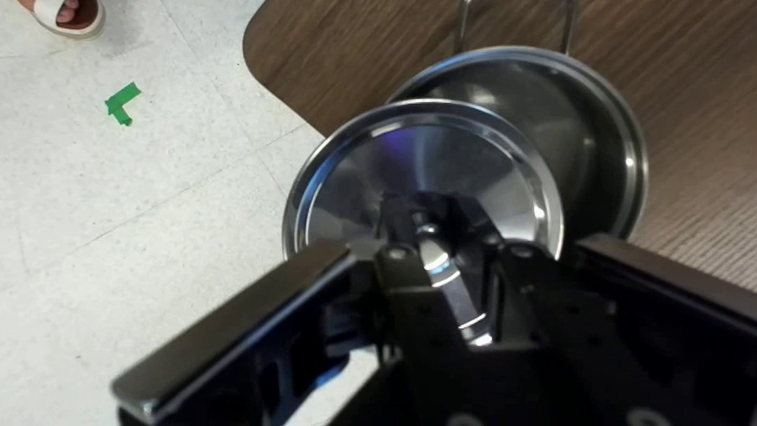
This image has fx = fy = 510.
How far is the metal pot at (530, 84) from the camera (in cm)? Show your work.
Physical size ≈ 8.3 cm
Edge pixels: (457, 30), (647, 174)
Size in the image = sqrt((647 - 457)^2 + (174 - 30)^2) = 238 px
Depth = focal length * physical size / size in the image = 510 * 8.3 / 238 = 17.8 cm
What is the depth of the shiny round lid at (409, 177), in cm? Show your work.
Physical size ≈ 8.8 cm
Edge pixels: (297, 178), (552, 177)
Size in the image = sqrt((552 - 297)^2 + (178 - 177)^2) = 255 px
Depth = focal length * physical size / size in the image = 510 * 8.8 / 255 = 17.6 cm
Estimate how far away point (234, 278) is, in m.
0.999
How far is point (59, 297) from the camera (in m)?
1.035
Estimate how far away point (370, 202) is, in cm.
18.0
